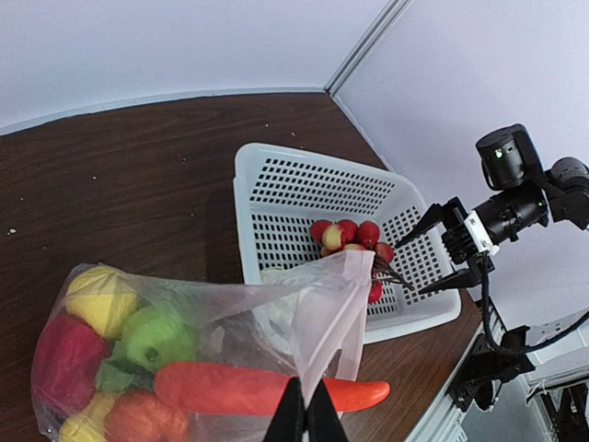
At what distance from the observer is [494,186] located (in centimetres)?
32.7

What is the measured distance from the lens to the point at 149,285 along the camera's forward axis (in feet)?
0.941

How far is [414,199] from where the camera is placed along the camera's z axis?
54.8 cm

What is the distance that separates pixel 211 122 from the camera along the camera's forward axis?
0.519 m

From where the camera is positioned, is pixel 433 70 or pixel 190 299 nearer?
pixel 190 299

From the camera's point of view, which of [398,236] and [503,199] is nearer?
[503,199]

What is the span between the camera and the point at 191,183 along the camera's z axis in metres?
0.438

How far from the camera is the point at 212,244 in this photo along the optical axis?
0.409m

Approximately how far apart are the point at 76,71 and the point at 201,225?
32.3cm

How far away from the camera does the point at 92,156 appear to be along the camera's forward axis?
373mm

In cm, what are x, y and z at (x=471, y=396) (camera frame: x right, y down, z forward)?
(33.4, 32.9, 49.0)

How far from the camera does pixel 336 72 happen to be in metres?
0.766

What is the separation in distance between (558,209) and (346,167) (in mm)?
308

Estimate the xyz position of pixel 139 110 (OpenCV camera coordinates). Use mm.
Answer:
(-280, -205, 454)

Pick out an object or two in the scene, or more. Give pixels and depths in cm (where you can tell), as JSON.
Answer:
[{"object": "red pepper", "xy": [248, 389], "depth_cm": 18.4}, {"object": "zipper strip", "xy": [357, 308]}, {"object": "bag", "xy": [304, 313]}, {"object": "yellow lemon", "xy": [99, 296], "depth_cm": 24.2}]

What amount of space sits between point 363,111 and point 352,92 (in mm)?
64

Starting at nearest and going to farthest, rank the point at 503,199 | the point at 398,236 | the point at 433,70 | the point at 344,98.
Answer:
the point at 503,199, the point at 398,236, the point at 433,70, the point at 344,98

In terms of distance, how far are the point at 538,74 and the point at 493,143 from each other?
374 mm
